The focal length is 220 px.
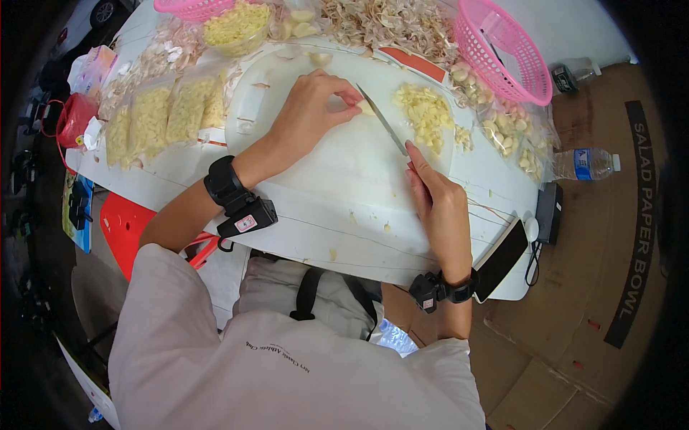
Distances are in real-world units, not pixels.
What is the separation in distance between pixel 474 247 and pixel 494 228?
0.179 ft

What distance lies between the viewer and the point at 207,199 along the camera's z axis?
211 millimetres

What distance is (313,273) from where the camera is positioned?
0.364 metres

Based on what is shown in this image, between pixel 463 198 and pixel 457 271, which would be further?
pixel 457 271

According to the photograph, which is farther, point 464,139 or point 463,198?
point 464,139

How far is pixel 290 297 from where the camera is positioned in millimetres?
353

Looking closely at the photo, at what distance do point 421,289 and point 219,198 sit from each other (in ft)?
0.871

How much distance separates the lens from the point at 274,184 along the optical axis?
0.266 m

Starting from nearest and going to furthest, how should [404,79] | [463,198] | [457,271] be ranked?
[463,198] → [457,271] → [404,79]

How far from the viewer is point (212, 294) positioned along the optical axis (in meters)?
0.998

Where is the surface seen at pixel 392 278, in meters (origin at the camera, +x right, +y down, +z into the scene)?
(0.075, 0.089, 0.296)

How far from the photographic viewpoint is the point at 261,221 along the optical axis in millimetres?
232

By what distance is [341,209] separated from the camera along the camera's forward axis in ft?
0.921

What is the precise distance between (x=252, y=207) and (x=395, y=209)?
180mm

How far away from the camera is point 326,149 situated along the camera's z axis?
26.9 centimetres

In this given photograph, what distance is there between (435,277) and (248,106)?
345 mm

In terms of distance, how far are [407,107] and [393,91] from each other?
0.031m

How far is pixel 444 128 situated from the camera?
0.276 m

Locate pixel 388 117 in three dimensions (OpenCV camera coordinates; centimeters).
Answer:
(6.7, -13.3, 27.2)

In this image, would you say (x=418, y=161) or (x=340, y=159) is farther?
(x=340, y=159)

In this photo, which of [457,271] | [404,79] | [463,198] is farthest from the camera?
[404,79]

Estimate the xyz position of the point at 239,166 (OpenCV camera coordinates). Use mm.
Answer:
(-103, -51, 209)

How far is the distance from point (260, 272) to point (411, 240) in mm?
278
